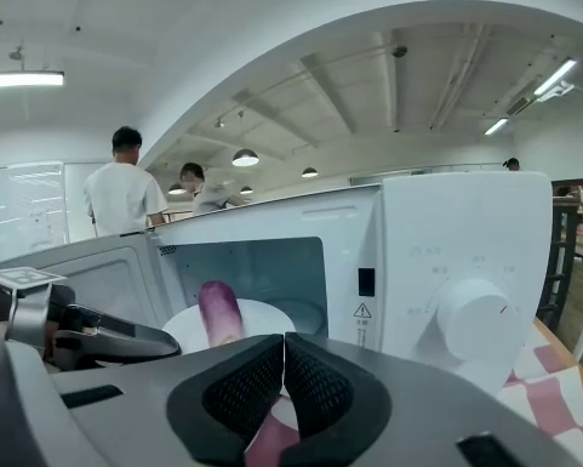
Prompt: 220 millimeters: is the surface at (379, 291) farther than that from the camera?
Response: No.

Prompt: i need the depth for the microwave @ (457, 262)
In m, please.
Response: 0.071 meters.

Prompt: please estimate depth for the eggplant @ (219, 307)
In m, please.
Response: 0.191 meters.

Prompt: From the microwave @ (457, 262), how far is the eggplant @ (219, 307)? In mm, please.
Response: 214 millimeters.

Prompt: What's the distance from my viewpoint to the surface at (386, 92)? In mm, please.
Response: 3282 millimeters.

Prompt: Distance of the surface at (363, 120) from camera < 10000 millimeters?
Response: Yes.

